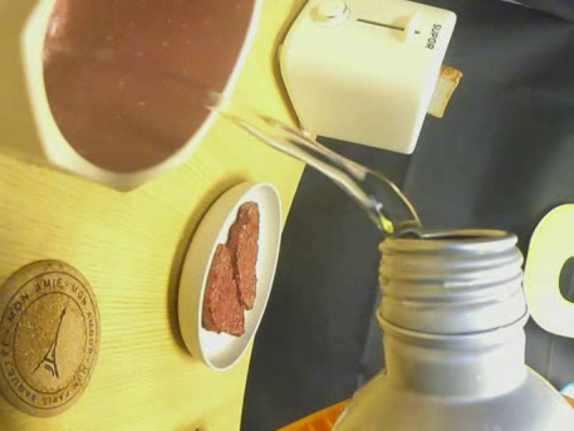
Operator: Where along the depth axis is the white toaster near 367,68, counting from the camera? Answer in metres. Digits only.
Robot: 0.334
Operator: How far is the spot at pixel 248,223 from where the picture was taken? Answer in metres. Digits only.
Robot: 0.382
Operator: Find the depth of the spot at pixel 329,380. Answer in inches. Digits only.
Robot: 24.1
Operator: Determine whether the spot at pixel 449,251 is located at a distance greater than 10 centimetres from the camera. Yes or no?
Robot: No
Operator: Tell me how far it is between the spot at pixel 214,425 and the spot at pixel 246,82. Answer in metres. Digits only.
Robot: 0.390
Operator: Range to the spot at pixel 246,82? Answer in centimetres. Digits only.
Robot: 34.3
